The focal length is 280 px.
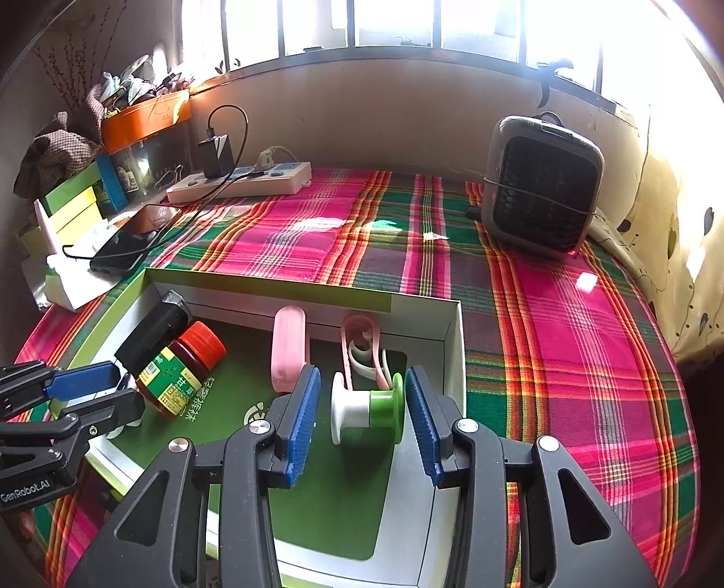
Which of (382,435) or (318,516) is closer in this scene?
(318,516)

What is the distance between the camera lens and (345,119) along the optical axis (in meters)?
0.40

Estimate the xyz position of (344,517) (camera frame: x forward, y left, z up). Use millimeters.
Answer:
(99, 7, -97)

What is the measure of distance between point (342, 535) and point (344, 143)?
0.51 metres

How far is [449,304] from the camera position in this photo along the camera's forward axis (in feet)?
0.47

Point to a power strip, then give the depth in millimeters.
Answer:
(240, 181), 344 millimeters

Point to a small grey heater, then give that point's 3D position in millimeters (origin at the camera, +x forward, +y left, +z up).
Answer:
(543,186), at (196, -166, 106)

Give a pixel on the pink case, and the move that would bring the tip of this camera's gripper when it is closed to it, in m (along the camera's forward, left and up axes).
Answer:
(288,348), offset (0.010, 0.038, 0.013)

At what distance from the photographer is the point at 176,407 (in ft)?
0.40

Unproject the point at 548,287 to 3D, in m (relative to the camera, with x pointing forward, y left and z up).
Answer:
(0.209, -0.169, 0.014)

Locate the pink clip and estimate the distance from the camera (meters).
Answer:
(346, 348), 0.145 meters

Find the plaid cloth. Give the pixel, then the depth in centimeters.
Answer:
(566, 316), 18.3 centimeters

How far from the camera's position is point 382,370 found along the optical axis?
0.449 ft

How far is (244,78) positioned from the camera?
0.38 meters

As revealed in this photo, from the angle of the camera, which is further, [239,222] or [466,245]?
[239,222]

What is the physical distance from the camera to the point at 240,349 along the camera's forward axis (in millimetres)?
166

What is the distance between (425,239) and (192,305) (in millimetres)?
213

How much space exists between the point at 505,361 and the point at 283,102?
529 mm

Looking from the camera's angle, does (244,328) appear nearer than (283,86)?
Yes

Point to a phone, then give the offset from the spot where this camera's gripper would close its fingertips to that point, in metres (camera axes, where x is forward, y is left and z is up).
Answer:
(131,244), offset (0.125, 0.286, 0.110)

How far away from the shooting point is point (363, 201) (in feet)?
1.05

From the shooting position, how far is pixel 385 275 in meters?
0.22

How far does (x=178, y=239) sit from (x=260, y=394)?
252 mm
